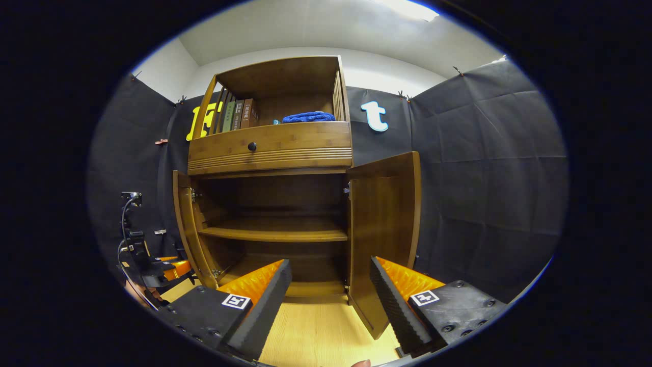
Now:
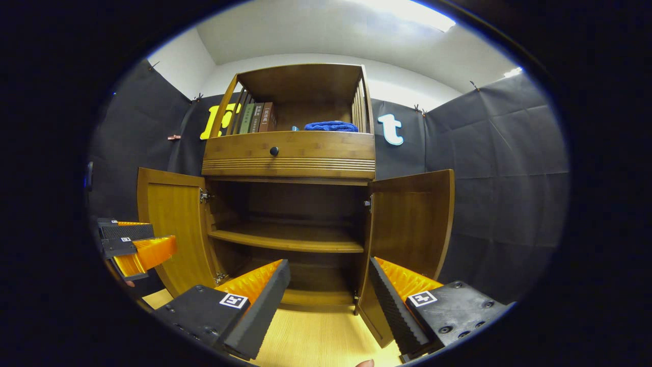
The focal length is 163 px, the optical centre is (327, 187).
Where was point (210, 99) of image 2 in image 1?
[192, 100]
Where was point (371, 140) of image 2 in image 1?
[347, 128]
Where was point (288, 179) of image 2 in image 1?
[268, 172]
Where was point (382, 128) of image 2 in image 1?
[366, 115]
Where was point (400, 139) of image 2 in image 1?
[385, 126]
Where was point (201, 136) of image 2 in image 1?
[187, 138]
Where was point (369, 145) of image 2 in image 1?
[344, 132]
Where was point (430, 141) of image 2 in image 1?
[415, 127]
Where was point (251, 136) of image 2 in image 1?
[230, 134]
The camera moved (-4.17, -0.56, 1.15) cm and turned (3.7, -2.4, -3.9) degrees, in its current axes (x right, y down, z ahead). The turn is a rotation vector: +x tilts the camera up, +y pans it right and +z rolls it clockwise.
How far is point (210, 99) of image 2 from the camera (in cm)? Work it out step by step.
Same point in image 1: (192, 100)
Lens distortion: too large to triangulate
Depth by eye ≈ 85.1 cm
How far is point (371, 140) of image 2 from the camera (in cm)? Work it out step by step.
Same point in image 1: (347, 128)
Lens distortion: too large to triangulate
Depth by eye ≈ 46.9 cm
